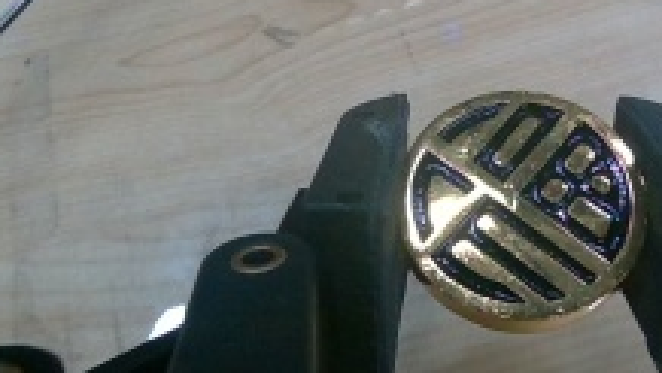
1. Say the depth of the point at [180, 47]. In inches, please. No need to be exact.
That's 7 in.
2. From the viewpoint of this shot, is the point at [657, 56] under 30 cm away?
yes
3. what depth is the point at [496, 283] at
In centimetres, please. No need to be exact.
9 cm, roughly.
